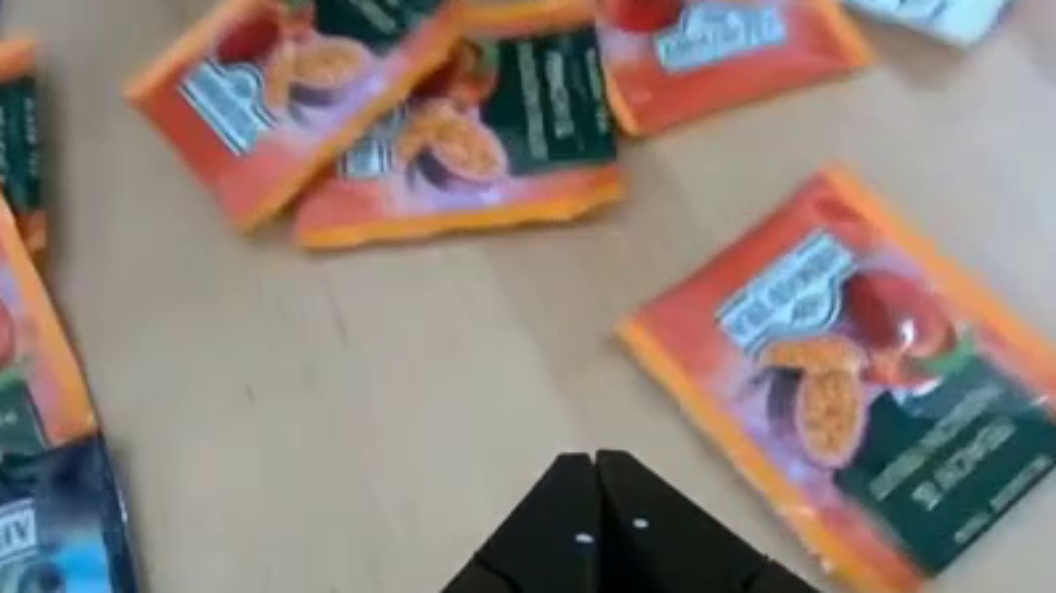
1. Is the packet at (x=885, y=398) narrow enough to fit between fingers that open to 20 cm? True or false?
true
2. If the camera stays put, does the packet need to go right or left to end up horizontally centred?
left
